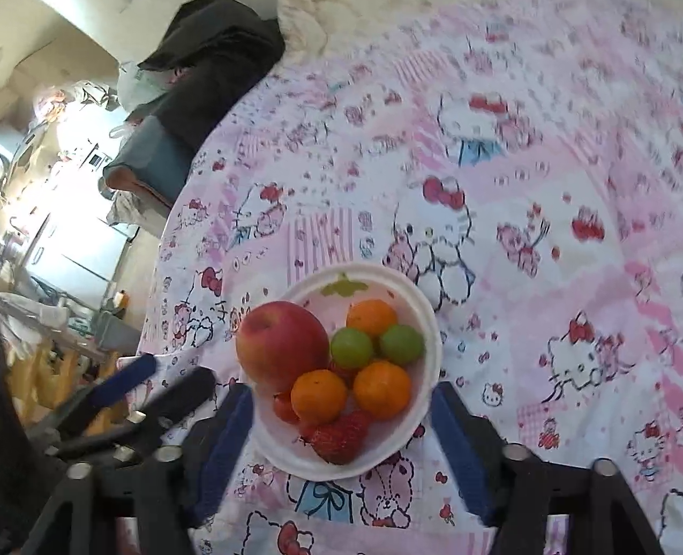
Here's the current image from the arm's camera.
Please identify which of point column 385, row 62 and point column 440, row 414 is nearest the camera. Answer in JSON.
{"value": "point column 440, row 414"}
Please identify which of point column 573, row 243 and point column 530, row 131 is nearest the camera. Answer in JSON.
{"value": "point column 573, row 243"}
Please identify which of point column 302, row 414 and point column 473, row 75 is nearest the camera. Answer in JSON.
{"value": "point column 302, row 414"}
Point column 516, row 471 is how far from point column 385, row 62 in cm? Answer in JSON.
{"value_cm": 63.5}
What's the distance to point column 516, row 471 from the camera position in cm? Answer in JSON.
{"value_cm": 6.2}
